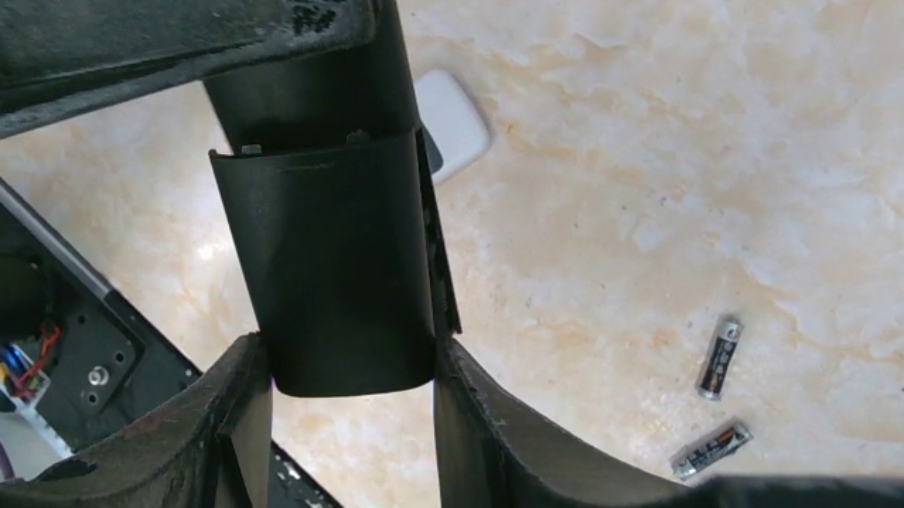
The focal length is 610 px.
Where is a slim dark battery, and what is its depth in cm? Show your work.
Position in the image: (729, 330)
Endpoints: (707, 398), (732, 319)
Apparent size = sqrt((732 - 707)^2 + (398 - 319)^2) = 83 px
Real size ≈ 4.3 cm
Distance = focal length * real size / apparent size = 610 * 4.3 / 83 = 31.6 cm
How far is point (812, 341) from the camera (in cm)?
30.4
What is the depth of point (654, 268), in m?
0.32
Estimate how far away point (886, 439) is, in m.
0.30
